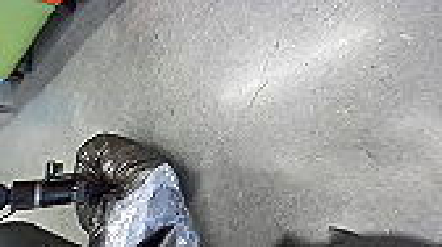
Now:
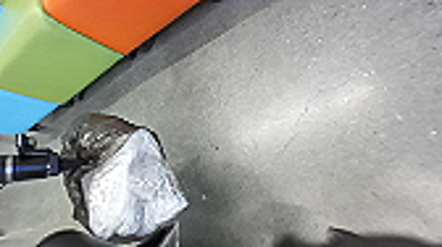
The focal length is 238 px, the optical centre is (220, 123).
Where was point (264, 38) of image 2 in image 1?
out of view
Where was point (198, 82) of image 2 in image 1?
[145, 29]
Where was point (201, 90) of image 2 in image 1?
[149, 39]
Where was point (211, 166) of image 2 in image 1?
[168, 135]
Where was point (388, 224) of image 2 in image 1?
[390, 195]
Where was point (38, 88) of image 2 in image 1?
out of view
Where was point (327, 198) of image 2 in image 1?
[307, 165]
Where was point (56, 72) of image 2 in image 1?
out of view
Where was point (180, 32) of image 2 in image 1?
out of view
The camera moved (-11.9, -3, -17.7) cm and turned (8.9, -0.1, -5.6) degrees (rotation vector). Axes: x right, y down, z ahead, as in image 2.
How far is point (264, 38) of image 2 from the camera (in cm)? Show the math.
Match in image 1: out of view, so can't triangulate
Depth ≈ 81.3 cm
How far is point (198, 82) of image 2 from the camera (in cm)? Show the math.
Match in image 1: (145, 29)
Lens distortion: small
With the camera's turn undone = (145, 29) rotated by (-8.9, 0.1, 5.6) degrees = (156, 63)
Disparity in x = 156 - 198 = -42 px
Pixels from centre = 156 - 220 = -64 px
Depth = (focal length · move right - pixels from centre · move ahead) / disparity = (238 · (-11.9) - (-64) · (-17.7)) / (-42) = (-2832.2 - 1132.8) / (-42) = -3965 / (-42) = 94.4 cm
